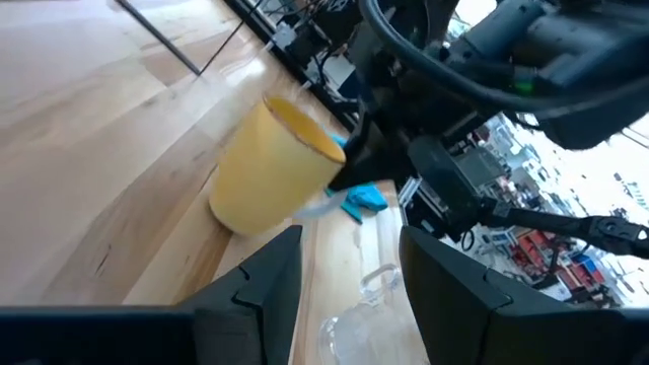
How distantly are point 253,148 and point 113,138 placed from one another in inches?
4.76

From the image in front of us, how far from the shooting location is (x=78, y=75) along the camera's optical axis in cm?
27.3

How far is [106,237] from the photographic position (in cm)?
21.8

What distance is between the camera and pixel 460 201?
0.240 meters

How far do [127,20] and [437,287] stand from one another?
17.26 inches

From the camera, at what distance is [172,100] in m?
0.349

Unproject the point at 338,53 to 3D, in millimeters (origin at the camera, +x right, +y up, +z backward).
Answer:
(25, 287, -714)

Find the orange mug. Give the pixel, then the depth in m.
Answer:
[270,166], 0.245 m

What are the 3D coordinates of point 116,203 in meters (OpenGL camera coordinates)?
(-0.153, -0.013, -0.236)

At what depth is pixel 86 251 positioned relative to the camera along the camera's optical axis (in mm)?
204

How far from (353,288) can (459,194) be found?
0.718ft

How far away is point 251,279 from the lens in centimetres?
6.8

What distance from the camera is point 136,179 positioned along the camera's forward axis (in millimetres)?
261

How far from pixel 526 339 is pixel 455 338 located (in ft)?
0.076

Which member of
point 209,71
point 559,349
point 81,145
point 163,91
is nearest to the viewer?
point 559,349

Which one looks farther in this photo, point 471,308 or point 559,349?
point 471,308

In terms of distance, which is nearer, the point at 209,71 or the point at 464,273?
the point at 464,273

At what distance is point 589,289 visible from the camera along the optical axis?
3.428m
